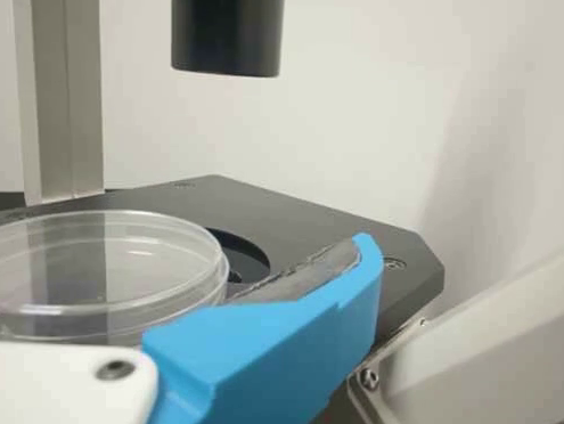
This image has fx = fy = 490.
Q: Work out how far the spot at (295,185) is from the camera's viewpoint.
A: It's roughly 645 mm from the lens.
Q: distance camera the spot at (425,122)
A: I'd say 531 mm.
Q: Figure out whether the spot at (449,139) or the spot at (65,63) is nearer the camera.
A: I'd say the spot at (65,63).
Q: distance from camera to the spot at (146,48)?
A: About 701 mm from the camera.
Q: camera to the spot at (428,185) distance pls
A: I'd say 545 mm.
